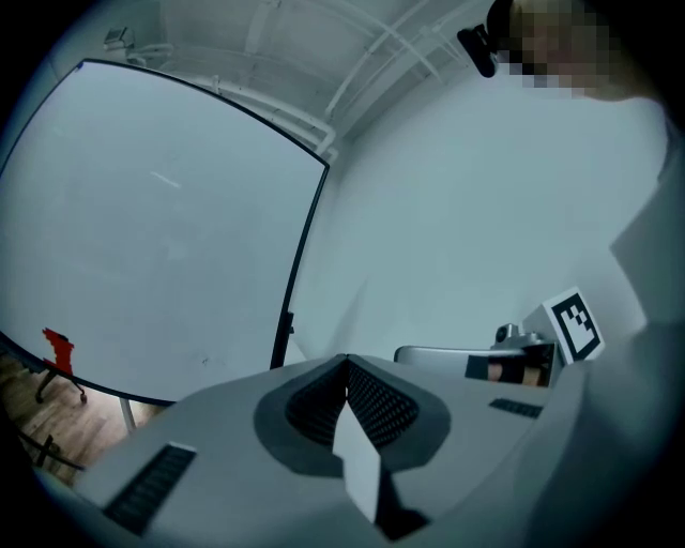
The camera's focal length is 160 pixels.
Could you estimate how far the spot at x=246, y=230 is from the camera in cm? Round it.

38 cm

Quick one: depth of the spot at x=368, y=287 in cm? Round it.

91 cm

In terms of distance to the camera, which is greater: the spot at x=445, y=196 or the spot at x=325, y=269?

The spot at x=325, y=269

What's the depth of the spot at x=387, y=138 in this frame in cm? Round it.

119 cm

How far does the spot at x=337, y=334 lie from the point of view of this shot in cm? Round it.

101 cm

How far does the camera sit from the spot at x=376, y=288 in cm? Round it.

86 cm

Give the 3D distance separating the spot at x=368, y=287 and the spot at x=246, y=230. I need it in cm. Round it.

69 cm

